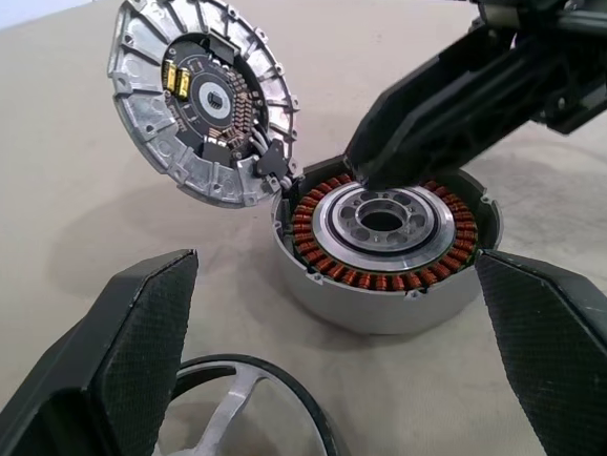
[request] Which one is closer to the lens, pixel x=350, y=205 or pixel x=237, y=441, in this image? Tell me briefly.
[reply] Should be pixel x=237, y=441.
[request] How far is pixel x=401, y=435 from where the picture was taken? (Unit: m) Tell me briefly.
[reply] Depth: 0.136 m.
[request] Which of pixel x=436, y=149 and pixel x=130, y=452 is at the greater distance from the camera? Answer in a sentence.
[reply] That would be pixel x=436, y=149.
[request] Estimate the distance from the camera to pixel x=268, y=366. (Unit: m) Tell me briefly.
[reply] Roughly 0.121 m from the viewpoint.
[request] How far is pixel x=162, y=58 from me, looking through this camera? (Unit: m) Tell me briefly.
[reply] 0.151 m from the camera.
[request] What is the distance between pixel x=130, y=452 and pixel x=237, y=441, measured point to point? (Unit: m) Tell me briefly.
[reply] About 0.081 m apart.
